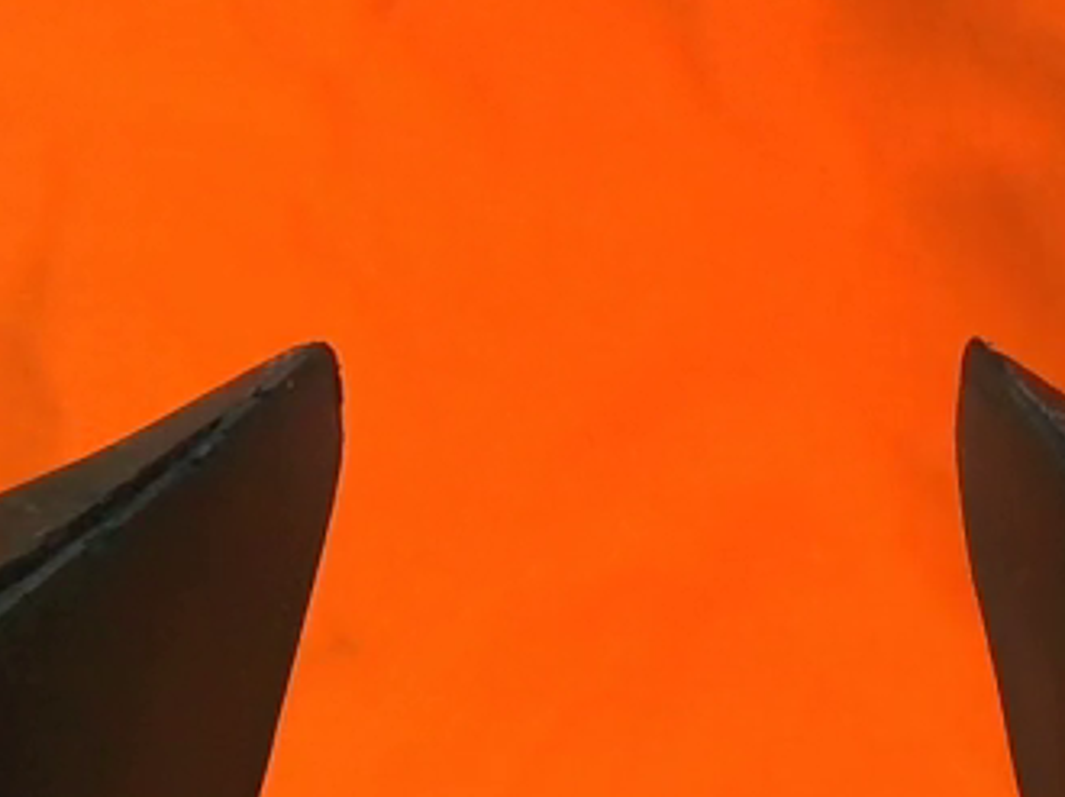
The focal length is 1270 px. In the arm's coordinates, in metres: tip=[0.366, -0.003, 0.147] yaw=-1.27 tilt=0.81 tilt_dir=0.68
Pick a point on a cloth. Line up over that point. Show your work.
Cloth: at (650, 130)
Going straight down, the gripper lands at: (891, 229)
Gap right in the picture ≈ -0.055 m
Gap up in the picture ≈ 0.020 m
Picture right, in the arm's axes = (cos(yaw), sin(yaw)) = (cos(-1.27), sin(-1.27)) = (0.296, -0.955)
Picture up, in the arm's axes = (-sin(yaw), cos(yaw)) = (0.955, 0.296)
Move = gap right * picture right + gap up * picture up = -0.055 * (0.296, -0.955) + 0.020 * (0.955, 0.296) = (0.003, 0.058) m
Target = tip + move = (0.366, -0.003) + (0.003, 0.058) = (0.369, 0.055) m
Distance to move = sqrt(0.003^2 + 0.058^2) = 0.058 m
Already lined up (within 0.02 m)? 0.058 >= 0.02, so no
